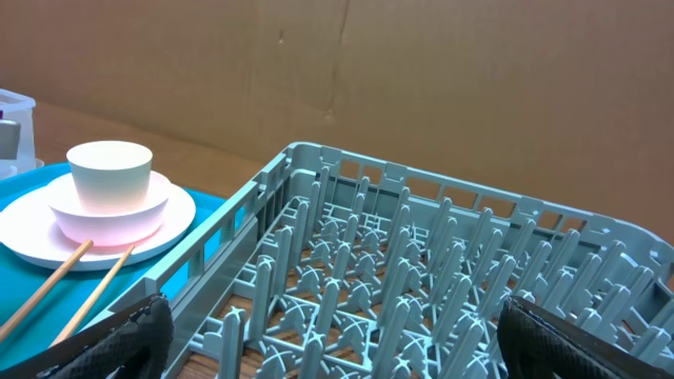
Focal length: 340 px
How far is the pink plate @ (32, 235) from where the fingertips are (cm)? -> 38.4 cm
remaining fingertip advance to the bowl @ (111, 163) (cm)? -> 24.6 cm
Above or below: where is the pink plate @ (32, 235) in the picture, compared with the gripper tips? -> above
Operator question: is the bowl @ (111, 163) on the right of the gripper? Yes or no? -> no
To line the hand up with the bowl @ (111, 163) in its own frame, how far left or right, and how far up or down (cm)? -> 22.5 cm left; 4.8 cm down
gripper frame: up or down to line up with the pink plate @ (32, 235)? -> down
